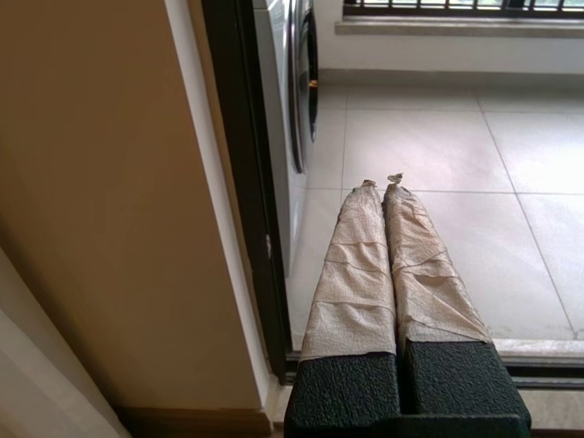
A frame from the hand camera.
Let me know whether the surface at (410, 100) is farther from the camera than 1 metre. Answer: Yes.
please estimate depth for the surface at (511, 125)
(Unit: m) Round it. Answer: 1.9
How far off is the surface at (0, 336) from whoever took this picture? (Unit: m) Round it. Answer: 0.6
Find which of the surface at (141, 313) and the surface at (501, 41) lies farther from the camera. Answer: surface at (501, 41)
